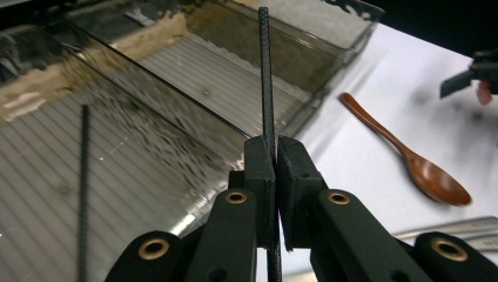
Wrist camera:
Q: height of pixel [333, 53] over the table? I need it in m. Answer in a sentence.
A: It's 0.069 m up.
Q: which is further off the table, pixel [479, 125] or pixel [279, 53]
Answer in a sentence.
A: Pixel [279, 53] is higher.
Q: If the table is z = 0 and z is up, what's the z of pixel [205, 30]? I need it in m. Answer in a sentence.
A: Its height is 0.023 m.
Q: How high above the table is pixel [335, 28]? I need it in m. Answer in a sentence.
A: It's 0.025 m up.
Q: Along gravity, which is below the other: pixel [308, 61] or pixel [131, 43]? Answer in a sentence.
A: It's pixel [131, 43].
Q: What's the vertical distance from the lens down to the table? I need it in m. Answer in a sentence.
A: The camera is at 0.217 m.
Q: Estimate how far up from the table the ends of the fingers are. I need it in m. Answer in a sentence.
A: I'd estimate 0.127 m.
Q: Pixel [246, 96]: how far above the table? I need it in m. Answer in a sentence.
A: It's 0.000 m up.
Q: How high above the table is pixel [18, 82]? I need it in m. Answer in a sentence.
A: Its height is 0.031 m.
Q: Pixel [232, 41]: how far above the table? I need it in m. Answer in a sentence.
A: It's 0.027 m up.
